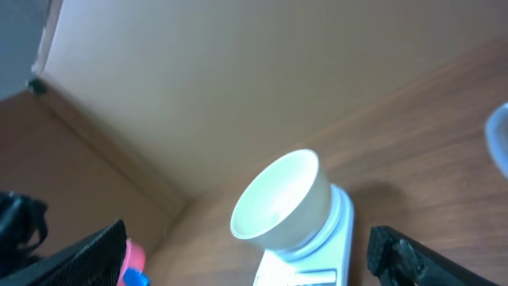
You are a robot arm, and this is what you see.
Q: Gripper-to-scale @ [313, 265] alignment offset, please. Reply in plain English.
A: Needs 3.1 in right and 8.3 in down to point at the scale.
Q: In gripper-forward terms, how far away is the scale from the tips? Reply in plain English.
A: 6.4 in along the approach axis.
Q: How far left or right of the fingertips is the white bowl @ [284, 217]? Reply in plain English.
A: That's 1.5 in right.
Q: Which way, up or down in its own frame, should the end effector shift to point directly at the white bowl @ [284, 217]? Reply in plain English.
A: In the gripper's own frame, the vertical direction toward the white bowl @ [284, 217] is down.
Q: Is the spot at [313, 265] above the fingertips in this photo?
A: No.
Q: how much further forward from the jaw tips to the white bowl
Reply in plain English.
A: That'd be 6.7 in.
